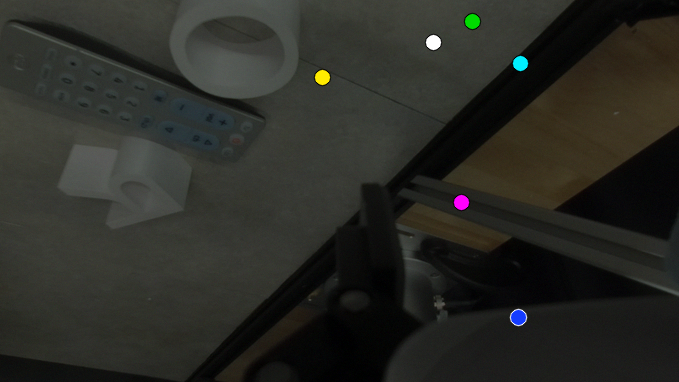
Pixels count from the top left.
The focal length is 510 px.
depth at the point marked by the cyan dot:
12.7 inches.
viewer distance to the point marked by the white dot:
12.5 inches.
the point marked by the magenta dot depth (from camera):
13.0 inches.
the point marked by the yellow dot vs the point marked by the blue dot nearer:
The point marked by the blue dot.
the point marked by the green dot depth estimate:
12.1 inches.
